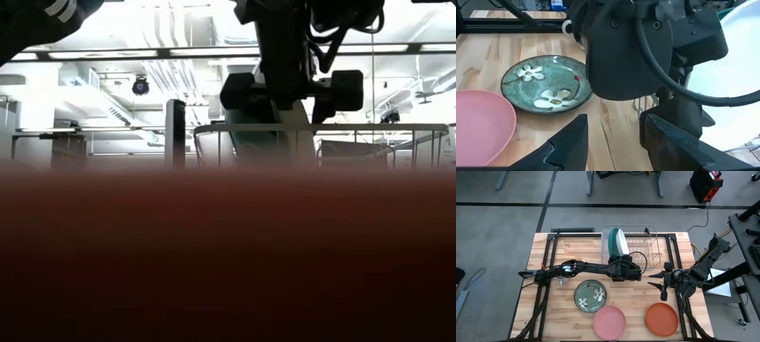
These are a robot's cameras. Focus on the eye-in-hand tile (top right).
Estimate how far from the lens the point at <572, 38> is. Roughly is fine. Around 0.70 metres
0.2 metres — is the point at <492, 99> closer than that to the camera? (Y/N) N
